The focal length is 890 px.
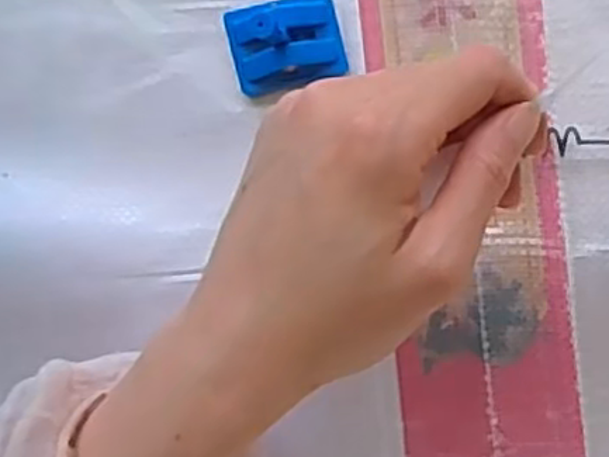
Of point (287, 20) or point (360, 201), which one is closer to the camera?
point (360, 201)

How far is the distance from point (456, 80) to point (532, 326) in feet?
0.462

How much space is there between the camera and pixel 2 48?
1.292 feet

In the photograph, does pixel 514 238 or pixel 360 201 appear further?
pixel 514 238

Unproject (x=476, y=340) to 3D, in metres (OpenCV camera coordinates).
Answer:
(0.071, 0.047, 0.362)

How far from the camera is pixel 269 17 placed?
1.186 feet

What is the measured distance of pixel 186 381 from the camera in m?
0.285

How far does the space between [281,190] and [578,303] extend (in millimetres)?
152

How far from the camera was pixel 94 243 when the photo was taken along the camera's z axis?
1.276ft

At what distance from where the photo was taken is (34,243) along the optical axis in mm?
393

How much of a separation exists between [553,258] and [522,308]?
2.5cm

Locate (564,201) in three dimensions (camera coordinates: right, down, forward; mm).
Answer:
(107, -11, 355)

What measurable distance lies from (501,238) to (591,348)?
0.059 metres

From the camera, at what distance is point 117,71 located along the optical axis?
1.272ft

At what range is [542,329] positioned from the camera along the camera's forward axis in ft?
1.176

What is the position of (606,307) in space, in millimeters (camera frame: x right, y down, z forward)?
(125, 33, 355)

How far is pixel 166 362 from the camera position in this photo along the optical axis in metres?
0.293

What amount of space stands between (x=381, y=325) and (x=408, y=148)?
0.175 ft

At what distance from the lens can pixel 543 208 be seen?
358 millimetres

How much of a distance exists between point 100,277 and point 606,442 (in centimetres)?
21.9
